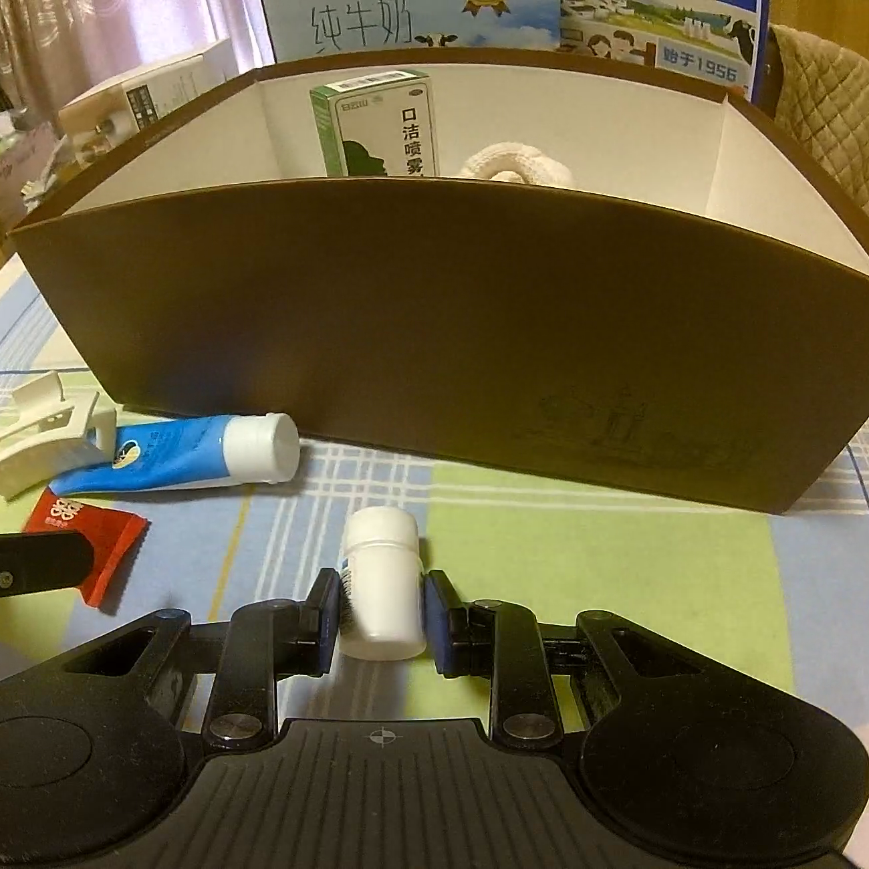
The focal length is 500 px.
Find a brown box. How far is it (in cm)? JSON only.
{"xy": [696, 327], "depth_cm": 11.4}
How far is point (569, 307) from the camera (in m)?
0.125
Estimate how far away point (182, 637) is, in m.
0.083
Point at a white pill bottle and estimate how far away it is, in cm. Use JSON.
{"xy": [381, 541], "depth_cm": 13.9}
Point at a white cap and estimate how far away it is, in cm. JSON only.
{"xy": [262, 448], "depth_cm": 18.7}
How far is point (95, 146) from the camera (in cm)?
40.3
